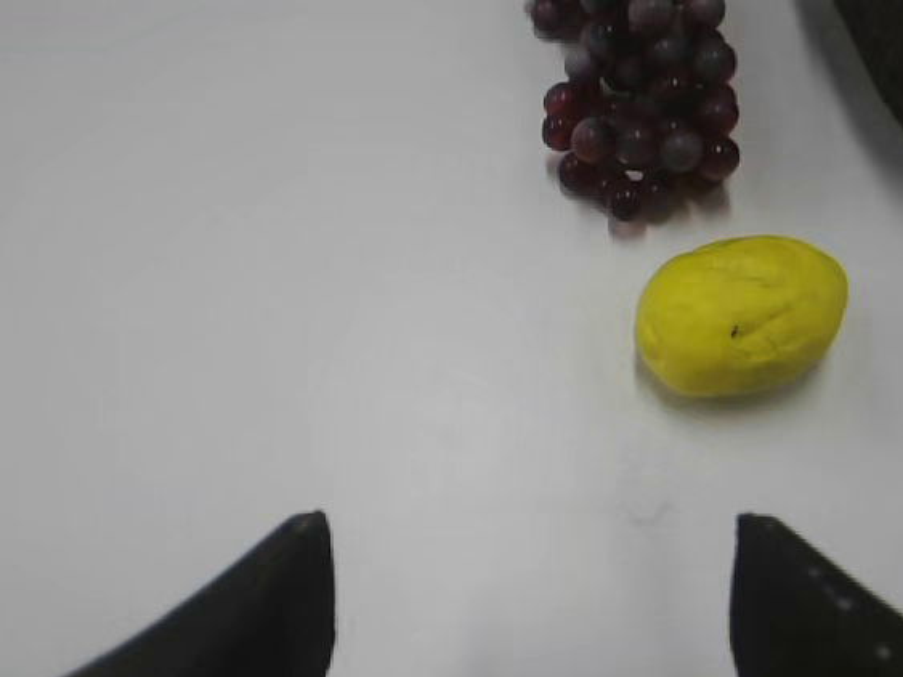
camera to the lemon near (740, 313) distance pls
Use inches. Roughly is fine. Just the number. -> 11
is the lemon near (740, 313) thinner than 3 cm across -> no
